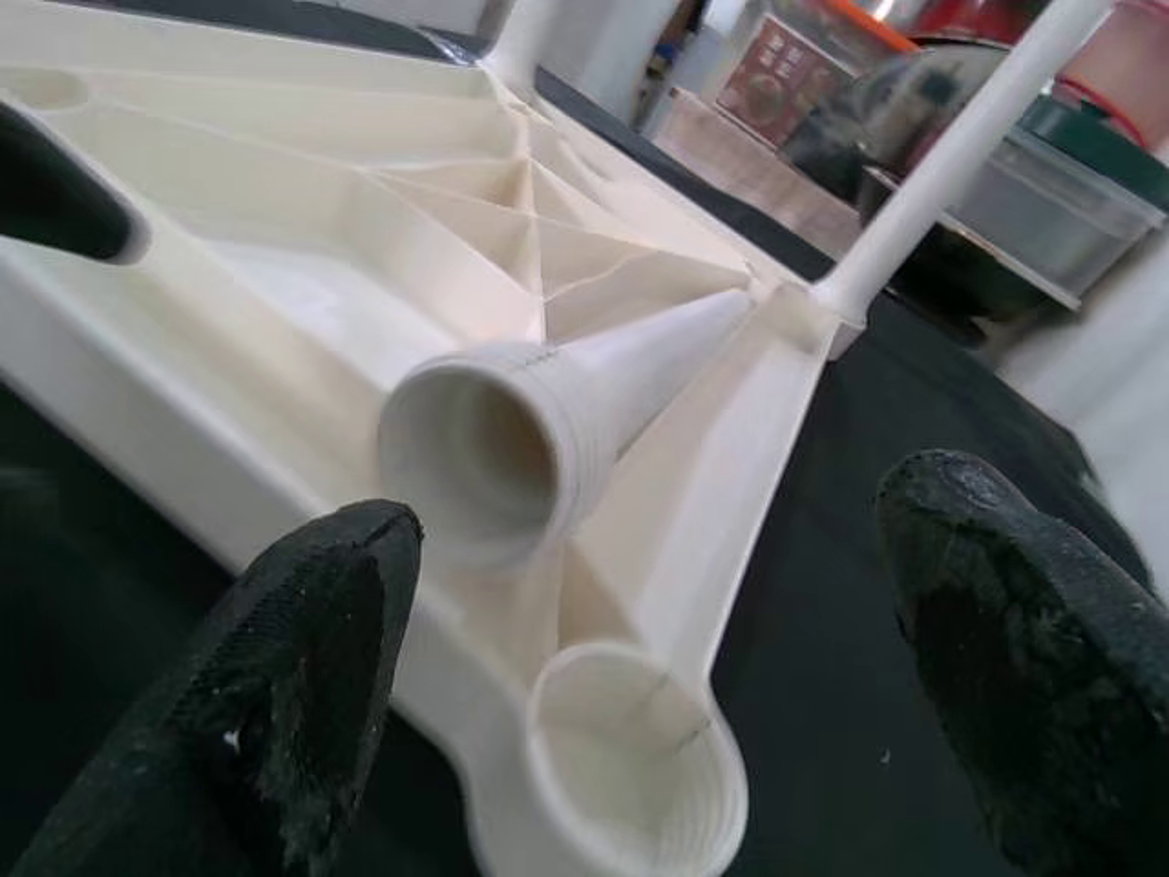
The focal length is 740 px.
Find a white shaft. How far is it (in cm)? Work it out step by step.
Position in the image: (514, 59)
Edges: (499, 37), (543, 50)
Size in pixels = √((543 - 499)² + (50 - 37)²) = 46 px
Actual size ≈ 3.5 cm
Distance from the camera = focal length × actual size / size in pixels = 740 × 3.5 / 46 = 56.3 cm
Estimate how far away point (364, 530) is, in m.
0.086
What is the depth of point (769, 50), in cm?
129.5
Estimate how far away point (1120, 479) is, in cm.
73.2
